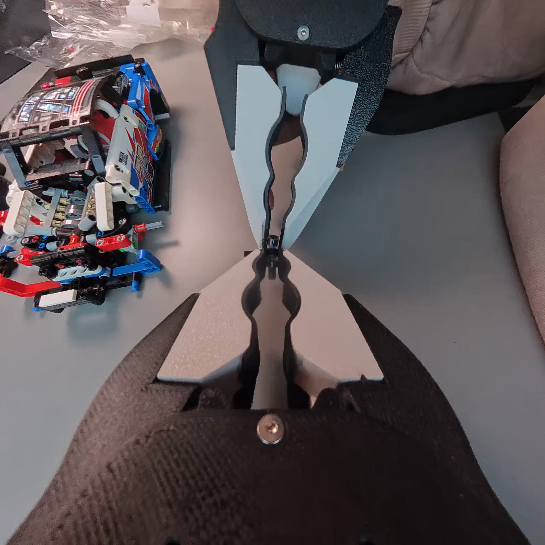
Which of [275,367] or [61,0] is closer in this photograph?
[275,367]

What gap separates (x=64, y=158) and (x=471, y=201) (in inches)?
15.47

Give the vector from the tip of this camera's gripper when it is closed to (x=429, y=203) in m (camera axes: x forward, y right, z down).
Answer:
(0.039, 0.132, -0.043)

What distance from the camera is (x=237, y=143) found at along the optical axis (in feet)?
0.43

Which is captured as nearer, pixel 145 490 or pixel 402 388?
pixel 145 490

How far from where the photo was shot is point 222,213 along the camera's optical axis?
212 millimetres

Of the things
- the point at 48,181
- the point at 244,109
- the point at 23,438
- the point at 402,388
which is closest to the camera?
the point at 402,388

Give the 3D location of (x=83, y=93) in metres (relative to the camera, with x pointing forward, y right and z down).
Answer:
(0.187, -0.155, -0.146)

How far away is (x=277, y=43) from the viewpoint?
11.5 centimetres

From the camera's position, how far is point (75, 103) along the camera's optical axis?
7.13 inches

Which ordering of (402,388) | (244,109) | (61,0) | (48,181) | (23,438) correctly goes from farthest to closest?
(61,0) → (48,181) → (23,438) → (244,109) → (402,388)

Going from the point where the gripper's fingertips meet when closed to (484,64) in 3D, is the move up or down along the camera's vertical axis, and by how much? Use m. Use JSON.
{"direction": "up", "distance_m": 0.161}

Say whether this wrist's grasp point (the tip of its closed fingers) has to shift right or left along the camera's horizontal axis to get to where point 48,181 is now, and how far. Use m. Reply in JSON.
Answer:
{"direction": "left", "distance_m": 0.177}

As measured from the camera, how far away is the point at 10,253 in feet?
0.64

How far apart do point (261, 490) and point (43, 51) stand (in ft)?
2.01

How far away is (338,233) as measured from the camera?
0.19 m

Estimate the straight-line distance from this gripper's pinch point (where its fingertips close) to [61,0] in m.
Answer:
0.49

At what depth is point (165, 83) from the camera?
31.6cm

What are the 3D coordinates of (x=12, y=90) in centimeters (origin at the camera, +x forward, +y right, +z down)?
(35.5, -40.5, -28.2)

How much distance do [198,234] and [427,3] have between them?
0.774 feet

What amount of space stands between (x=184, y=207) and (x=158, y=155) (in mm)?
72

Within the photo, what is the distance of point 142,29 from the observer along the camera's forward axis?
0.33 m

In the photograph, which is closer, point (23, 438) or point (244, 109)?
point (244, 109)

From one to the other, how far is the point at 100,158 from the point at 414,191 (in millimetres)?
260

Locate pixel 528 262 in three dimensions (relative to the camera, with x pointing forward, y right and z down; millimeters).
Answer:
(153, 171, -6)

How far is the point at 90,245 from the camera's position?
181mm

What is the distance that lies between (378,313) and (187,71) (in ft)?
1.32
